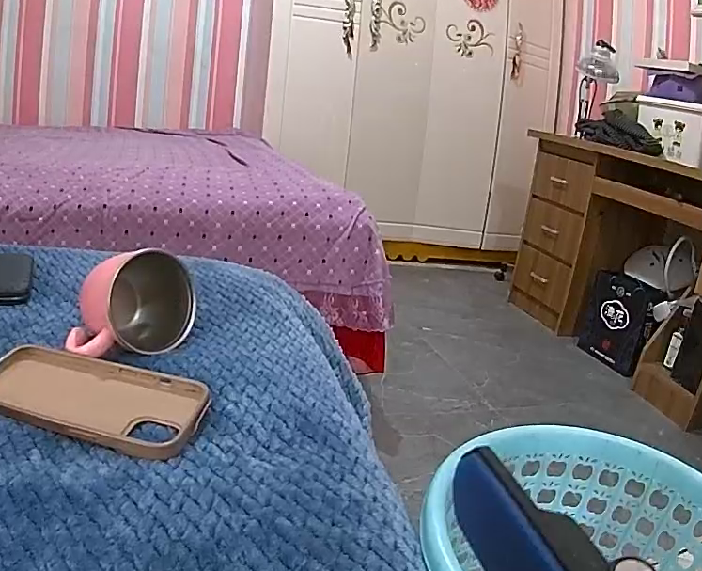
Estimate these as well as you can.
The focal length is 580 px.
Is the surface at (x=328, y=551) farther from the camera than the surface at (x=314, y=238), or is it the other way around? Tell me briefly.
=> It's the surface at (x=314, y=238).
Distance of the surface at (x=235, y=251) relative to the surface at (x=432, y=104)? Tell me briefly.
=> Approximately 184 cm.
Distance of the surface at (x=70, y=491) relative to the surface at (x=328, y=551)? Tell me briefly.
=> I'd say 13 cm.
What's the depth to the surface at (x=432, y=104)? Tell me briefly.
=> Roughly 269 cm from the viewpoint.
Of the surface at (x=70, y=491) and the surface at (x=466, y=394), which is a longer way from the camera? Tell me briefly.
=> It would be the surface at (x=466, y=394).
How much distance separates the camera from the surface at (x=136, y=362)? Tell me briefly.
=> I'd estimate 38 cm.
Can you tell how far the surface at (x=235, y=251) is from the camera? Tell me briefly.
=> Close to 115 cm.
